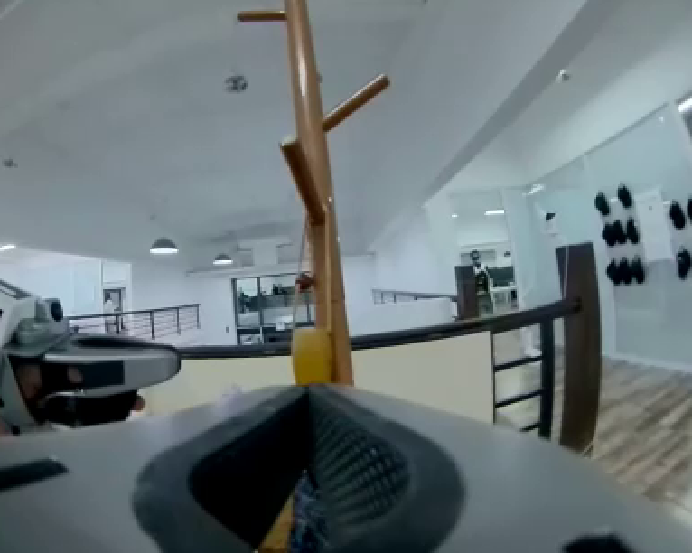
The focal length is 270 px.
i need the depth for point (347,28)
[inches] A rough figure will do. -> 79 inches
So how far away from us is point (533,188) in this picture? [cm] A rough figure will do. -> 349 centimeters
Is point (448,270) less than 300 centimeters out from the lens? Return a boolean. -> false
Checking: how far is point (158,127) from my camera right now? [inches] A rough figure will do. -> 108 inches
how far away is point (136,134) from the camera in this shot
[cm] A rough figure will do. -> 274 centimeters
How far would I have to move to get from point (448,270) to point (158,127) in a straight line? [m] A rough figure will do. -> 4.35 meters
